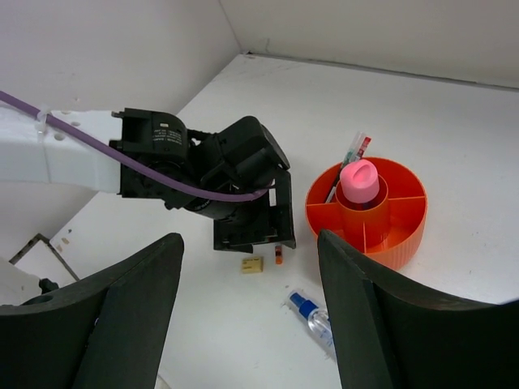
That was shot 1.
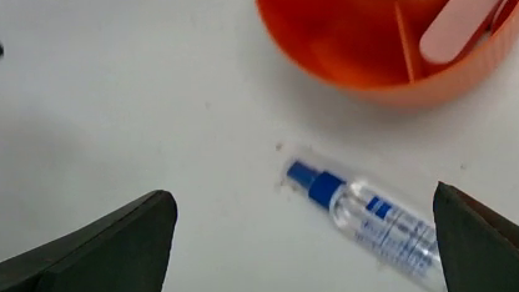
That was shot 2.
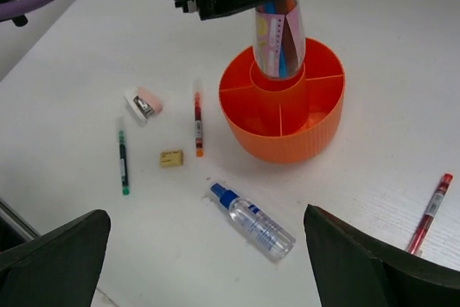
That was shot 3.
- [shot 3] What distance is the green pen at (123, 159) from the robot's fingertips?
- About 40.6 cm straight-line.
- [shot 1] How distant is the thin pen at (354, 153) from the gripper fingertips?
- It measures 32.1 cm.
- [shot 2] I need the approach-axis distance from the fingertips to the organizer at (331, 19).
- The organizer at (331, 19) is 16.9 cm ahead.
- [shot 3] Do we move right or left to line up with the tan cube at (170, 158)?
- Going by the photo, left.
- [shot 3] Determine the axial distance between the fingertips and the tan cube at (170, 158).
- About 25.5 cm.
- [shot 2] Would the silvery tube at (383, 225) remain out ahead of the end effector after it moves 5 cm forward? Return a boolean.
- true
